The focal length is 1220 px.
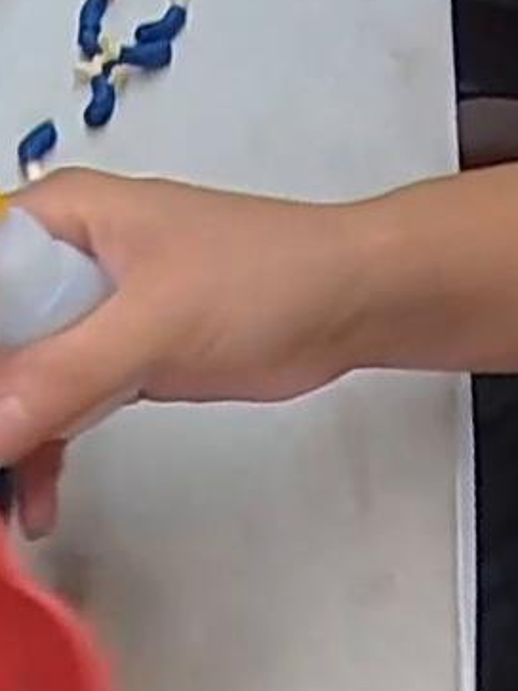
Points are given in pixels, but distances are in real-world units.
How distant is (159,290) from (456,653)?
0.144 metres

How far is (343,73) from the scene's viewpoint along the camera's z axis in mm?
455

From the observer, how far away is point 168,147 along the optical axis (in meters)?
0.437

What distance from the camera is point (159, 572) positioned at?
35.6 centimetres

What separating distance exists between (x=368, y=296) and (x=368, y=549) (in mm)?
98

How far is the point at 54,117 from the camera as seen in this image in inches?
17.58

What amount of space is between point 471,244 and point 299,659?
0.125 m

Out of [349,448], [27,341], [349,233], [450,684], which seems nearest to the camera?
[27,341]

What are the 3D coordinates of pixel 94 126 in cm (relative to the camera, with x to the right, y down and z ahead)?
(-6.1, -8.1, 44.4)

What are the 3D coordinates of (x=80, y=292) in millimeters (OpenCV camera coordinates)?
(-40, -12, 271)

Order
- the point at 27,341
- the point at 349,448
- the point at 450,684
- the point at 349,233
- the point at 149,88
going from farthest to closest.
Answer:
the point at 149,88 > the point at 349,448 > the point at 450,684 > the point at 349,233 > the point at 27,341

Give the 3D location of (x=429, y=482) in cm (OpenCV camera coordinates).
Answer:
(5.0, 4.0, 37.5)

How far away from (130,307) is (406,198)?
8.6 cm

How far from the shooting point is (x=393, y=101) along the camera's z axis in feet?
1.474

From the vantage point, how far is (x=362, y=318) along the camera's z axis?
30.0cm

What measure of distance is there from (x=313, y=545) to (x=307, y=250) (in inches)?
4.37

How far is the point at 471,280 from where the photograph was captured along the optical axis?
0.309 m

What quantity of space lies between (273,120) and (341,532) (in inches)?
6.23

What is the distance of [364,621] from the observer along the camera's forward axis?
1.165ft

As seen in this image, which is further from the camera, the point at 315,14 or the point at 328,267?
the point at 315,14

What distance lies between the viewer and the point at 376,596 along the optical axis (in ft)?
1.176

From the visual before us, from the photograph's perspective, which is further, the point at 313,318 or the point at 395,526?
the point at 395,526

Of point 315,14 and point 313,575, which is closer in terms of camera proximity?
point 313,575
